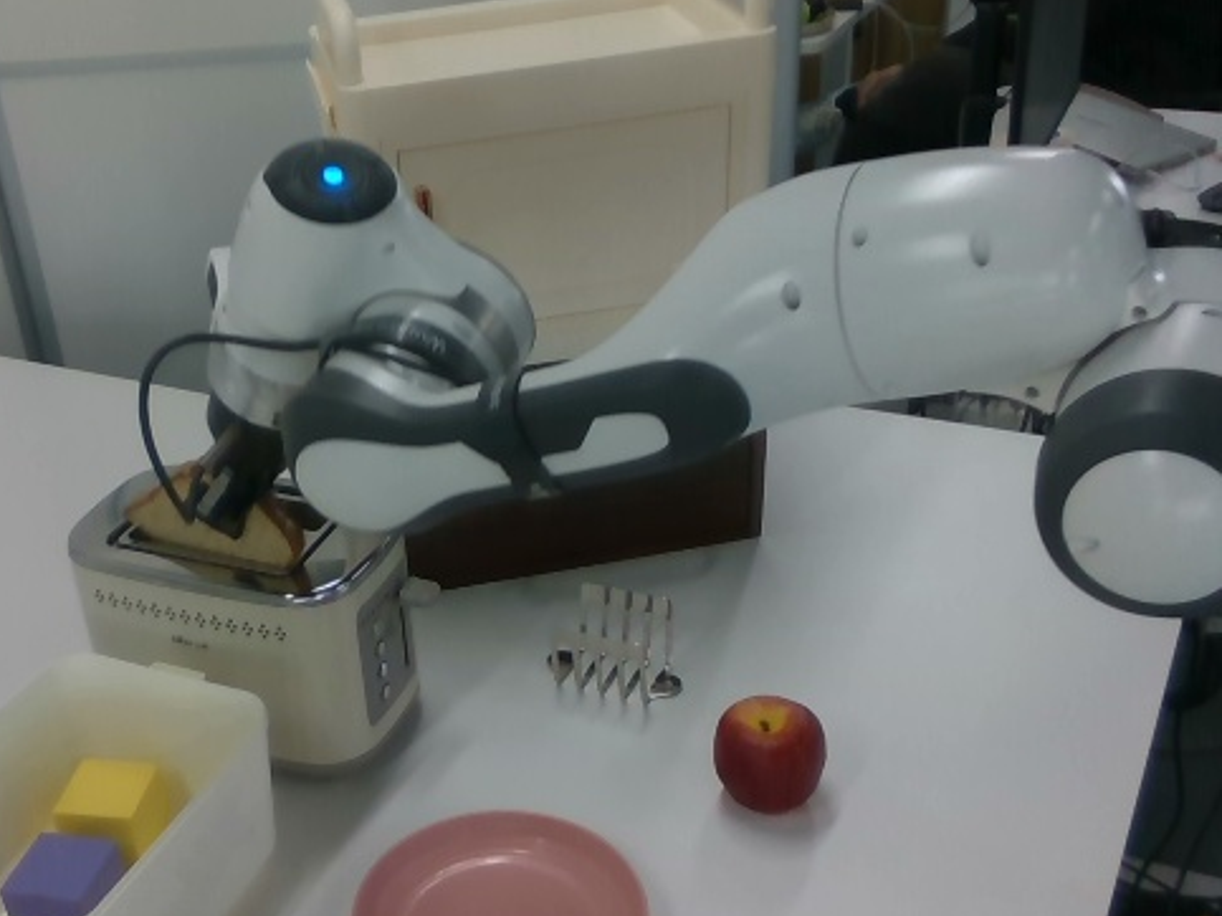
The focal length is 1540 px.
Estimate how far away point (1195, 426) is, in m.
0.584
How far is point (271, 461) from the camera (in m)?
0.987
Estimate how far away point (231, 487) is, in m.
1.008
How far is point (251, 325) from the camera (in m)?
0.878
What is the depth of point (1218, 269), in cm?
67.1
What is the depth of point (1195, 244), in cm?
70.5
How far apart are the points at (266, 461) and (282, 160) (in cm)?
22.0
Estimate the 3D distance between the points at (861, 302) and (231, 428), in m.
0.431
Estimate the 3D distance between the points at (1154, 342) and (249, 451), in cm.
53.5
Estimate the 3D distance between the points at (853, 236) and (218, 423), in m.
0.443
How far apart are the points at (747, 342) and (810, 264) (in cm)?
4.4
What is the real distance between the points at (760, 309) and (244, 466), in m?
0.402
